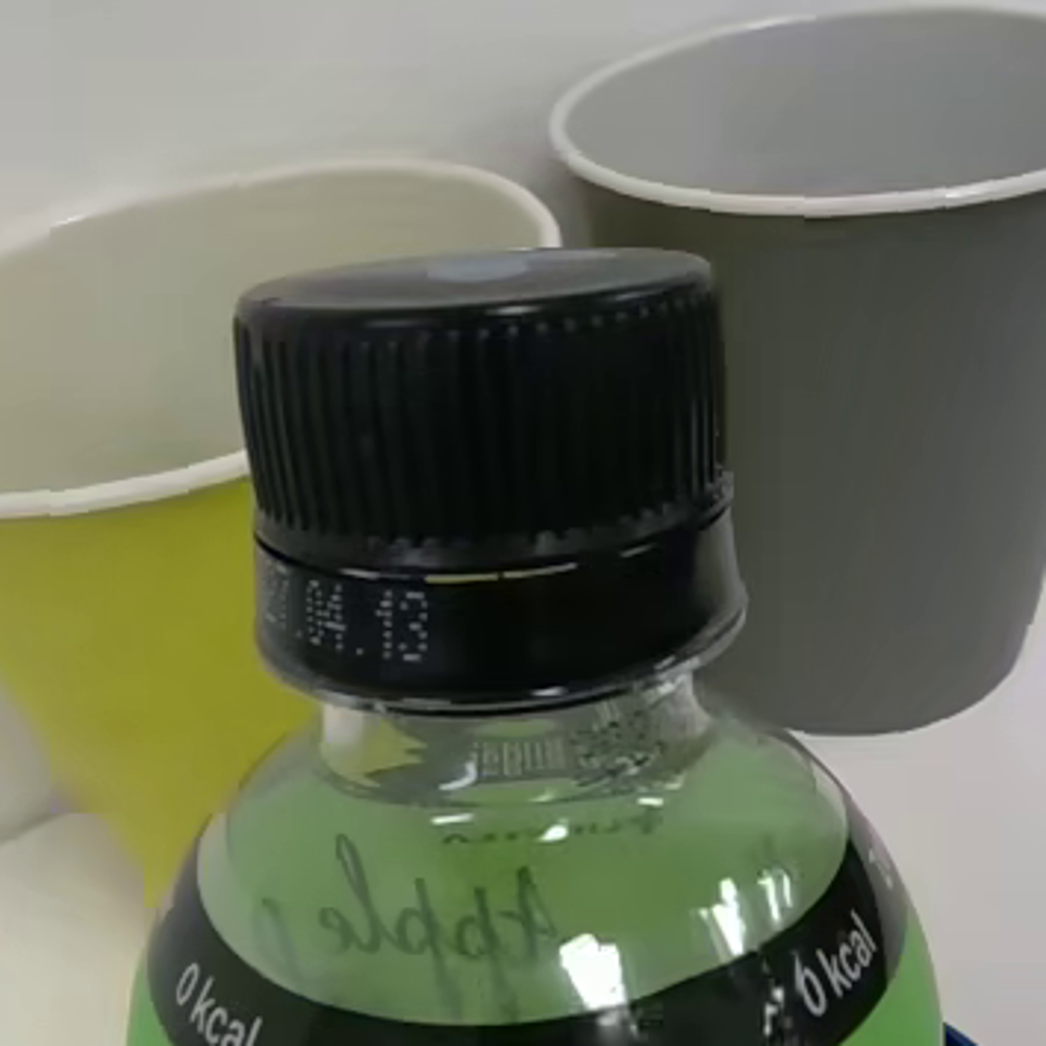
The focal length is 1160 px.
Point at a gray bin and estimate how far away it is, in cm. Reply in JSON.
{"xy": [923, 281], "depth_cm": 33.1}
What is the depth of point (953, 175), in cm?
46.7
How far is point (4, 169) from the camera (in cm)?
36.5
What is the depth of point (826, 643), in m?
0.443
